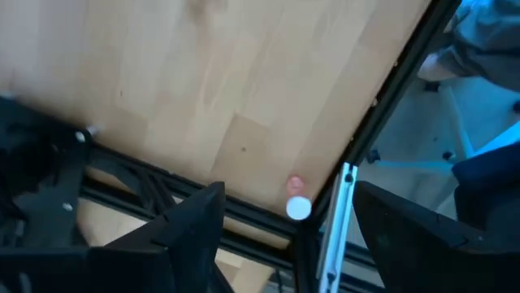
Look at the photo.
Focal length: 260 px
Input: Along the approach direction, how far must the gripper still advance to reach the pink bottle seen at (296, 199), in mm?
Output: 158 mm.
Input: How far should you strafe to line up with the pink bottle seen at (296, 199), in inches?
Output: Best guess: 1.1 in to the right.
